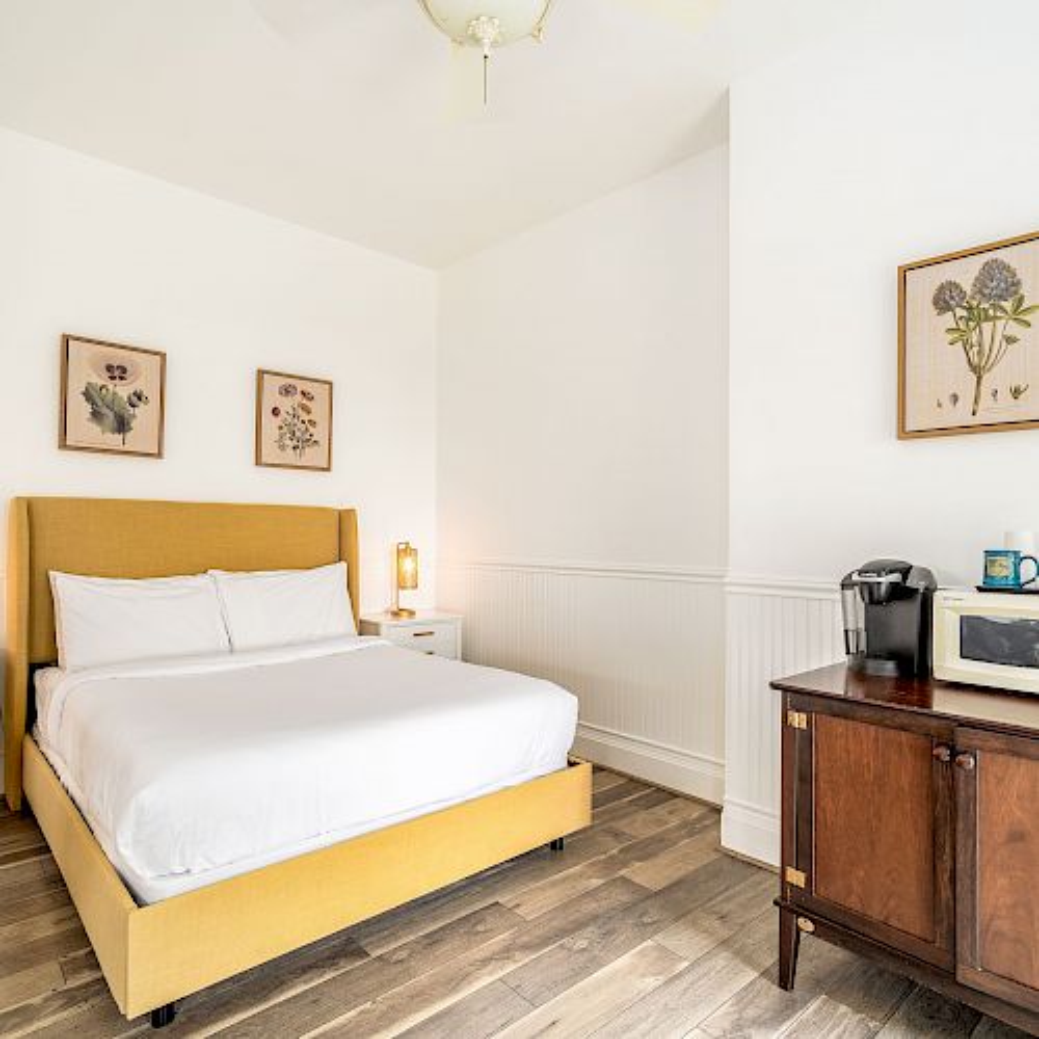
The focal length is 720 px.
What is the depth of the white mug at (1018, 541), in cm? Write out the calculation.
Endpoints: (1004, 541), (1035, 541)
Physical span ≈ 8.5 cm
Span in the image = 1035 - 1004 = 31 px
Depth = focal length · physical span / span in the image = 720 · 8.5 / 31 = 197.4 cm
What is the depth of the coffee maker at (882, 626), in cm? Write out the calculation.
Endpoints: (895, 559), (896, 673)
Physical span ≈ 32.1 cm
Span in the image = √((896 - 895)² + (673 - 559)²) = 114 px
Depth = focal length · physical span / span in the image = 720 · 32.1 / 114 = 202.7 cm
